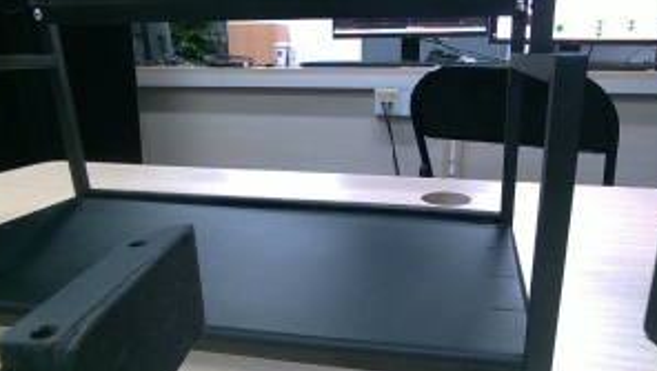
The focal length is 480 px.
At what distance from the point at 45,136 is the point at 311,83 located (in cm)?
79.7

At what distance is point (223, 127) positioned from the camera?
1.808 meters

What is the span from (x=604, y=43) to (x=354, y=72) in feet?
2.912

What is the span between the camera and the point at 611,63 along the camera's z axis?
1538 mm

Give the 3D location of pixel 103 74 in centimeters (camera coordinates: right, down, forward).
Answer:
(-65.1, -32.2, 149.9)

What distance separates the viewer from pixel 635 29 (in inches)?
61.49

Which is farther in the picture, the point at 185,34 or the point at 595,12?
the point at 185,34

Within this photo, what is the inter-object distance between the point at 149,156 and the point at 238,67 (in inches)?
19.82

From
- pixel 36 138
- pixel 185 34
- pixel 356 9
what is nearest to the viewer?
pixel 356 9

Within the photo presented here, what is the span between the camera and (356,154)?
5.536 ft

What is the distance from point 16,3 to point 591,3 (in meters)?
1.783

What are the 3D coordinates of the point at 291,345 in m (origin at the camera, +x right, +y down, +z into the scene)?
(-0.018, 0.079, 0.239)

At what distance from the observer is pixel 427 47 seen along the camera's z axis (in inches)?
79.04

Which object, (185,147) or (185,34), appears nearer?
(185,147)

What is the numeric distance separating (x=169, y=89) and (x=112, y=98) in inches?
13.05

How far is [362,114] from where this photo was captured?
1649mm

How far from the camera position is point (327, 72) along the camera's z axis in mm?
1643

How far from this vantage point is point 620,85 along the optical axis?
1.357 meters

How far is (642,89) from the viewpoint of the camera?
1.338 metres

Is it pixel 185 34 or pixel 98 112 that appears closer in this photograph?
pixel 98 112

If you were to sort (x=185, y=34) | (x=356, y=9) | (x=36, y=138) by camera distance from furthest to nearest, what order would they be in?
1. (x=185, y=34)
2. (x=36, y=138)
3. (x=356, y=9)

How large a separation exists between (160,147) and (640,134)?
1.649 m

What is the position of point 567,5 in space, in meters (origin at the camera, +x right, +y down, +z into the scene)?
(0.835, -0.631, 1.638)
